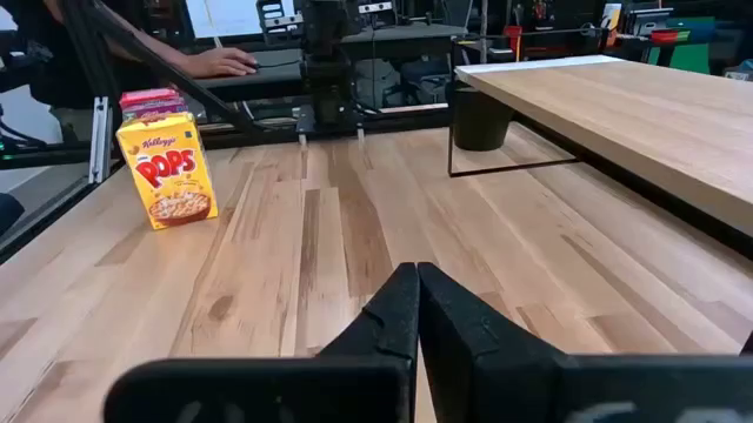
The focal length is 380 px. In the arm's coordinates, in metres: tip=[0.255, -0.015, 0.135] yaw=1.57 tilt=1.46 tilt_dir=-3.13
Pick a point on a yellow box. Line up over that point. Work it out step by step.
Yellow box: at (160, 141)
Going straight down, the gripper lands: below the picture
Gap right in the picture ≈ -0.256 m
Gap up in the picture ≈ 0.309 m
Picture right, in the arm's axes = (cos(yaw), sin(yaw)) = (cos(1.57), sin(1.57)) = (0.001, 1.000)
Picture up, in the arm's axes = (-sin(yaw), cos(yaw)) = (-1.000, 0.001)
Move = gap right × picture right + gap up × picture up = -0.256 × (0.001, 1.000) + 0.309 × (-1.000, 0.001) = (-0.309, -0.256) m
Target = tip + move = (0.255, -0.015) + (-0.309, -0.256) = (-0.054, -0.271) m
Length of the move = √((-0.309)² + (-0.256)²) = 0.401 m
Lined up to begin with (within 0.02 m)? 0.401 ≥ 0.02, so no
